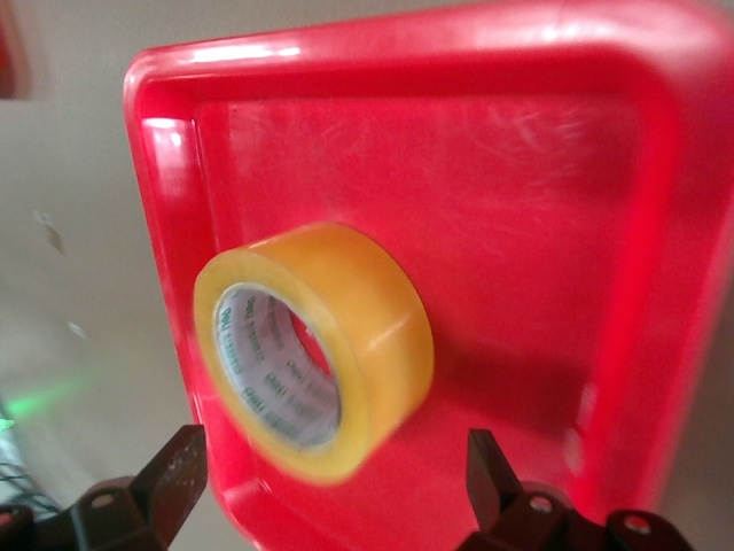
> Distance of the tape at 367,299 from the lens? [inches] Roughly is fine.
7 inches
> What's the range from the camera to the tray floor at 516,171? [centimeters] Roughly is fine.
15 centimeters
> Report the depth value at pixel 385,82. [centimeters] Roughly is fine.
15 centimeters
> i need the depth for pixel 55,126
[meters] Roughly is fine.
0.36 meters
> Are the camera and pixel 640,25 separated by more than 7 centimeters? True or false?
true
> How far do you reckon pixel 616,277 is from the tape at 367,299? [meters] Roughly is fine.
0.09 meters
